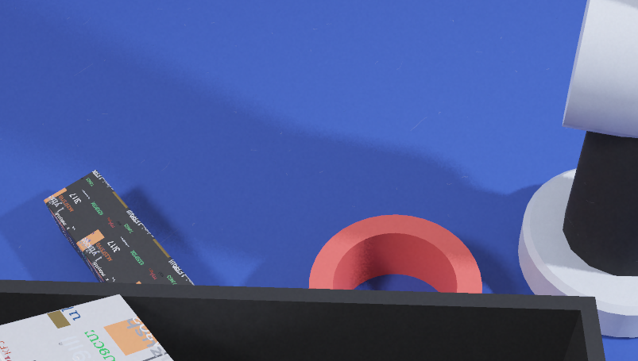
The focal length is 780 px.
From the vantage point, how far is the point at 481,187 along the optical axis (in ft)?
1.92

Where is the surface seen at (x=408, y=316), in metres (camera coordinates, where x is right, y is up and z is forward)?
(0.039, -0.059, 0.338)

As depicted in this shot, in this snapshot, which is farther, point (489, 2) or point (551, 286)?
point (489, 2)

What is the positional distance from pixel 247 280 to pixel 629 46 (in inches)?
11.82

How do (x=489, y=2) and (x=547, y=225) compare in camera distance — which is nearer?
(x=547, y=225)

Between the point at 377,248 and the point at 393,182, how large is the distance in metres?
0.09

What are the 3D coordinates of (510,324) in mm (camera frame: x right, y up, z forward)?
(82, -62, 336)

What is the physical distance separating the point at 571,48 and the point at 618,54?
32.9 centimetres

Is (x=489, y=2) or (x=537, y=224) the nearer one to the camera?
(x=537, y=224)

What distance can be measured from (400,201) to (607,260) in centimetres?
15.8

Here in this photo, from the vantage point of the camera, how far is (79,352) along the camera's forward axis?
0.31 metres

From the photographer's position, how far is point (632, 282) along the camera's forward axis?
0.48 metres

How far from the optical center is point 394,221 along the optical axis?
51.0cm

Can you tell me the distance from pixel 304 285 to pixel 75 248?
0.548 ft

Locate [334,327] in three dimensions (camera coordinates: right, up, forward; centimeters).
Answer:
(0.7, -6.6, 35.0)

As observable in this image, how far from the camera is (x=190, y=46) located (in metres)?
0.72

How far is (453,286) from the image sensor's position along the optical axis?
0.49 meters

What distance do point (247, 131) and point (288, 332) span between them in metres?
0.31

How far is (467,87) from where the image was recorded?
2.143ft

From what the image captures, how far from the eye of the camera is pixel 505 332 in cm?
34.1

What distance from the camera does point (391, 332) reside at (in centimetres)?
34.9
